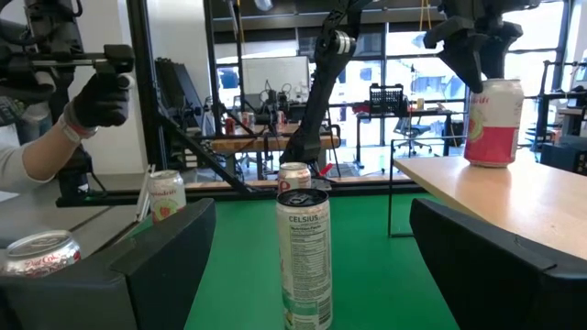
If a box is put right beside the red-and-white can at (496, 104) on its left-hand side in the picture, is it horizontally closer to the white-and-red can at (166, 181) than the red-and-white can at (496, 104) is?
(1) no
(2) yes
(2)

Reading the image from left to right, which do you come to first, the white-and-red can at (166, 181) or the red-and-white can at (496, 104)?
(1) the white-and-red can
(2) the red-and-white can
(1)

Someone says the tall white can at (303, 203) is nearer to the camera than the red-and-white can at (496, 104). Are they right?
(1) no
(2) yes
(2)

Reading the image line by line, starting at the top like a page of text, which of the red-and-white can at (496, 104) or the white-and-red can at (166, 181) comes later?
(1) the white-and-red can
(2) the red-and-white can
(1)

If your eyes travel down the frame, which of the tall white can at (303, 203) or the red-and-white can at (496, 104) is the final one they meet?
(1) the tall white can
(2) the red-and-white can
(1)

